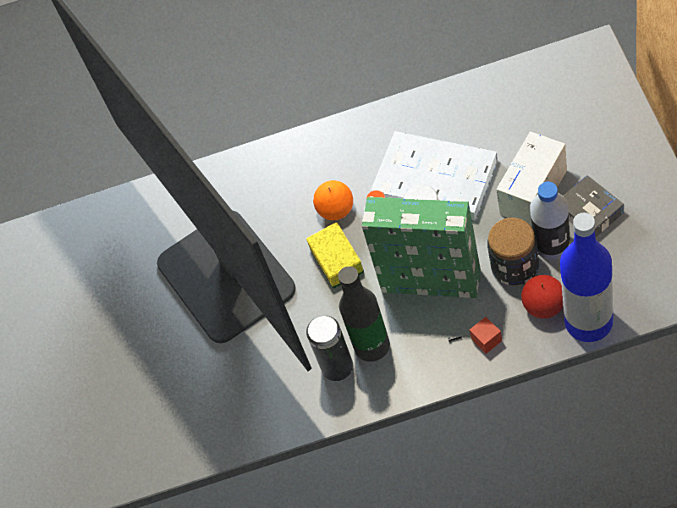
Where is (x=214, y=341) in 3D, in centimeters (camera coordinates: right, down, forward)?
(-20.6, 14.5, 235.6)

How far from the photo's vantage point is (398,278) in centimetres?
230.2

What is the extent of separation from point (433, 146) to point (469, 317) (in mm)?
326

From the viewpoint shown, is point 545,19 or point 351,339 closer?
point 351,339

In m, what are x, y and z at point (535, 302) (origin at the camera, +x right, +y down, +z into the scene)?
(0.309, 0.077, 2.231)

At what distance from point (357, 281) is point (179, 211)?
0.515 m

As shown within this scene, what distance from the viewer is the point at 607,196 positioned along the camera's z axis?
7.671ft

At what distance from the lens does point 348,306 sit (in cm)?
215.8

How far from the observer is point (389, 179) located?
2.430 metres

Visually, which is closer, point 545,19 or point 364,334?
point 364,334

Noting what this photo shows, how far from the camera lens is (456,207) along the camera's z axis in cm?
216.2

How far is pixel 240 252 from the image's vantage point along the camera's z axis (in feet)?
6.553

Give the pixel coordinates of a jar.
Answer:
(513,251)

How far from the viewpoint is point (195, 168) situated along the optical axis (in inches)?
75.60

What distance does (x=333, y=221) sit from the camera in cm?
244.0

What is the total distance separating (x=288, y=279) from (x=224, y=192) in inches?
9.08

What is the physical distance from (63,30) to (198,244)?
4.845ft

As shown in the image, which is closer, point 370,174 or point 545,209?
point 545,209
